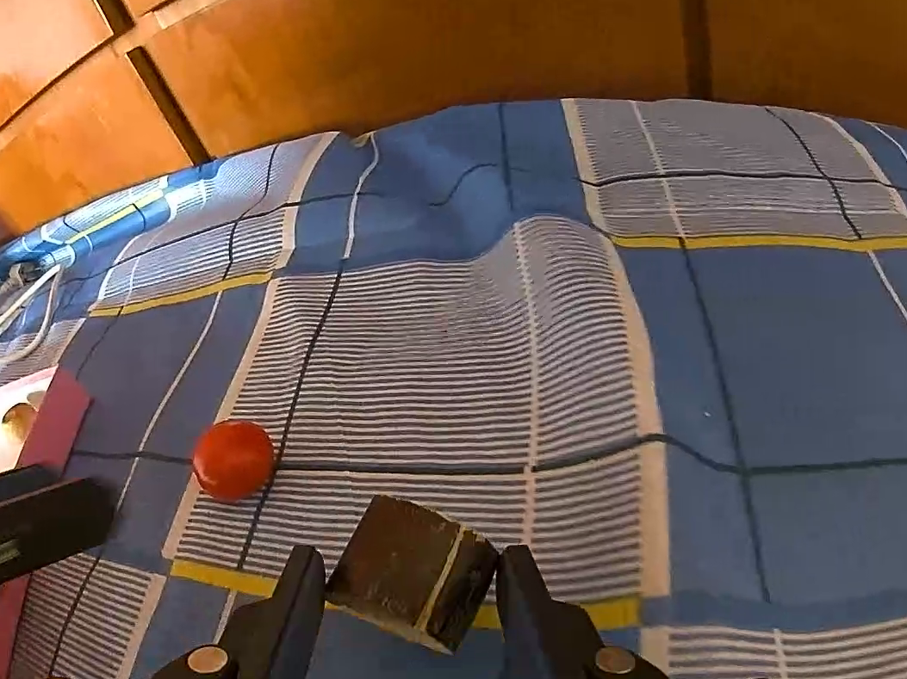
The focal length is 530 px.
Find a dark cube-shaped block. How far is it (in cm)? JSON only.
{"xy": [413, 585], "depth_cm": 10.6}
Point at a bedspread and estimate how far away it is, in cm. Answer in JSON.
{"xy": [766, 377], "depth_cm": 15.1}
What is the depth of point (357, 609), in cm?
11.0
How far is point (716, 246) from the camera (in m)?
0.188
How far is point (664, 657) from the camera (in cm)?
10.3
